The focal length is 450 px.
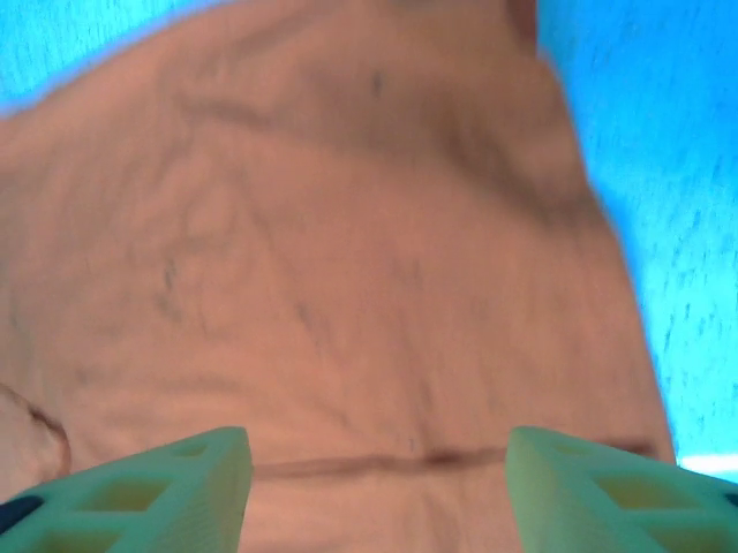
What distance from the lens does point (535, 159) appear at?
0.190 m

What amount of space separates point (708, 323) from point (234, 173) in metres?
0.230

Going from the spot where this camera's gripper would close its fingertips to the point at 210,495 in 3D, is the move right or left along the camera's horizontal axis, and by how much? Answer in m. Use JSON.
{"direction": "left", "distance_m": 0.028}

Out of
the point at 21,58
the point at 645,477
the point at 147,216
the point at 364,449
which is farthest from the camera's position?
the point at 21,58

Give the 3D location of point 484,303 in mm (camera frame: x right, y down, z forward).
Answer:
(51, 10, 203)

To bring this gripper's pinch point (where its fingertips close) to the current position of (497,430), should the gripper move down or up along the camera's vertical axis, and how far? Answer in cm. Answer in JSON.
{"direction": "down", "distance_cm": 3.4}

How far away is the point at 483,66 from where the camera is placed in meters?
0.194

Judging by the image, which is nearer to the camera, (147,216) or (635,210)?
(635,210)

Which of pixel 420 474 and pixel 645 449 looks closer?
pixel 645 449

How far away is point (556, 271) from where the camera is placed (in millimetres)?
190

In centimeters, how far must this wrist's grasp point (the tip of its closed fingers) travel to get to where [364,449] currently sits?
14.8

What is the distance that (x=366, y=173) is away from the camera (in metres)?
0.218

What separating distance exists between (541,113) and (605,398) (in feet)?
0.400

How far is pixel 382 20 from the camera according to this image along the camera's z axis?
0.208 meters

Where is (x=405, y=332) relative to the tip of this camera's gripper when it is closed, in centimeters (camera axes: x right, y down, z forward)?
(1.5, -1.0, 12.5)

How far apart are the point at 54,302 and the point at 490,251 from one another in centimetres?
29.7

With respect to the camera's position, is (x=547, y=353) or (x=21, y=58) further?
(x=21, y=58)

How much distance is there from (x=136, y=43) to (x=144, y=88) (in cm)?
2.7

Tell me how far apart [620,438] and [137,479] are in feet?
0.609

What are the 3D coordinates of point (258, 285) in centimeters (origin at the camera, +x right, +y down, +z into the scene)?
(-6.1, 0.2, 24.7)

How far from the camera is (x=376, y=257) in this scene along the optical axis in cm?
22.0

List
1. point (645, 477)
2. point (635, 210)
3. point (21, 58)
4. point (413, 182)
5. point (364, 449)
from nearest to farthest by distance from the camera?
point (645, 477)
point (635, 210)
point (413, 182)
point (364, 449)
point (21, 58)

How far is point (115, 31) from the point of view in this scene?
269mm

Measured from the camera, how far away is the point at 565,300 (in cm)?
19.0

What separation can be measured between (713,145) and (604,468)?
15.4cm

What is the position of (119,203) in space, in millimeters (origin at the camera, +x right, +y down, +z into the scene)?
(-158, -49, 281)

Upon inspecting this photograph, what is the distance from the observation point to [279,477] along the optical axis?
9.99 inches
